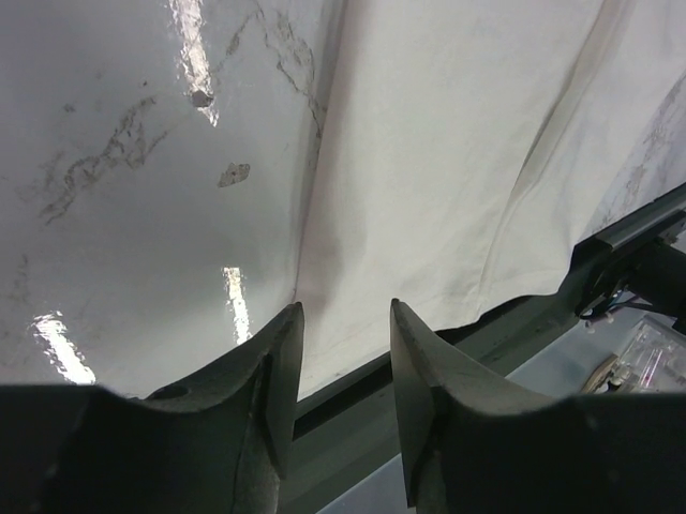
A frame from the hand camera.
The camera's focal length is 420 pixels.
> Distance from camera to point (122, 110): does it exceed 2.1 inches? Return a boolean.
True
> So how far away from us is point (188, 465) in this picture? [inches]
About 2.1 inches
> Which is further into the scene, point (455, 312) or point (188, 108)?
Point (455, 312)
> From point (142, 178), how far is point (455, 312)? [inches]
About 7.9 inches
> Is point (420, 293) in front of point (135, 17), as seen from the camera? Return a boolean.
False
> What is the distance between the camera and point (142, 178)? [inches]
About 4.4 inches
